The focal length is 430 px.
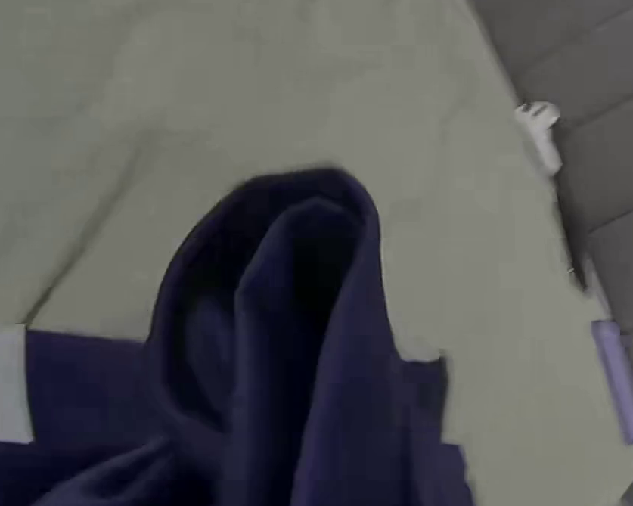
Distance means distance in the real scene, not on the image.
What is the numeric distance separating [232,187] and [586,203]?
519 mm

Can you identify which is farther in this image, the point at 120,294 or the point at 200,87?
the point at 200,87

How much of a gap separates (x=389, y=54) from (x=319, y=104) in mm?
163

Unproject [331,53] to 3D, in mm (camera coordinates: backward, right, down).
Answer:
(-325, 4, -158)

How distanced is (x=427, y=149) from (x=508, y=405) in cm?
22.2

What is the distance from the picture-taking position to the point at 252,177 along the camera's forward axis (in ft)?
0.723

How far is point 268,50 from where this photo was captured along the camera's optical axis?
27.4cm

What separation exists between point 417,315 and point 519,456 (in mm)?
130

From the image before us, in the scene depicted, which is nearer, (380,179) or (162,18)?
(162,18)

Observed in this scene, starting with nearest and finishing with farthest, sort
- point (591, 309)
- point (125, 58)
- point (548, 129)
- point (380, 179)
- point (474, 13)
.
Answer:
point (125, 58)
point (380, 179)
point (591, 309)
point (548, 129)
point (474, 13)

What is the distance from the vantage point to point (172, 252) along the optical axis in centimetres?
17.5

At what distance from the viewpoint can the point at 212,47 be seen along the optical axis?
0.242m

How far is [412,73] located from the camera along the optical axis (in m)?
0.411

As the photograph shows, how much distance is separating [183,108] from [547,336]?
354 millimetres

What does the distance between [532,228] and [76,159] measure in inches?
17.72

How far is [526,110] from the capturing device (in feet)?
1.866

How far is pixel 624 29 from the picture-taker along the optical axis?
485 mm

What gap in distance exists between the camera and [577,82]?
544 mm

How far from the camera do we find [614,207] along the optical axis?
1.599ft

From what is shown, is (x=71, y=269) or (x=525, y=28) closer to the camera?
(x=71, y=269)

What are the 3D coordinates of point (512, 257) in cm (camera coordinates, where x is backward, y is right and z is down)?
(-37.7, 18.3, 0.0)

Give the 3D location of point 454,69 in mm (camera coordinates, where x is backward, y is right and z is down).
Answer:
(-512, 161, -244)

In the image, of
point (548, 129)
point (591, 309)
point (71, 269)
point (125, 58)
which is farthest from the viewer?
point (548, 129)
